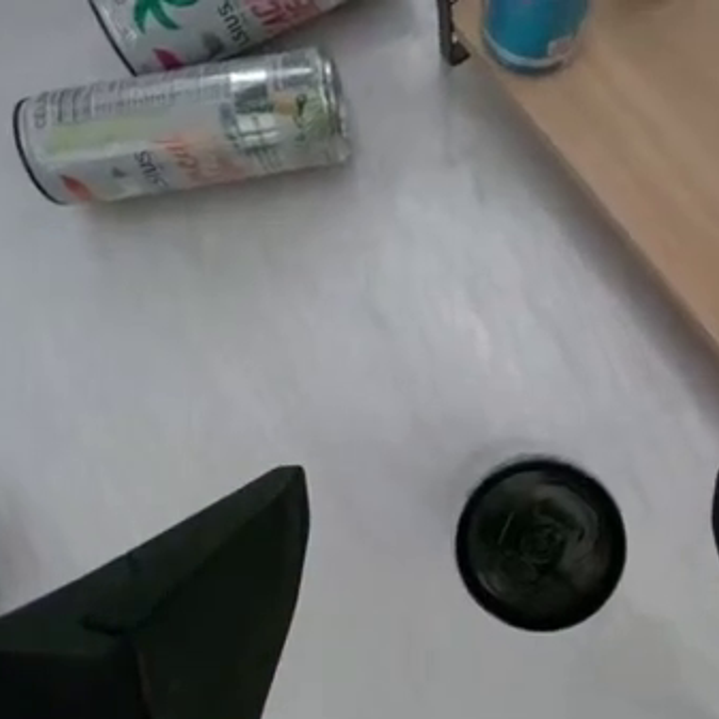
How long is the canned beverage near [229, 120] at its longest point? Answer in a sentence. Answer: I'd put the canned beverage near [229, 120] at 162 mm.
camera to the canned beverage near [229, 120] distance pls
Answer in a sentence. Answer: I'd say 337 mm.
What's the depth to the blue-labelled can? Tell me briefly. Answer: Around 310 mm.
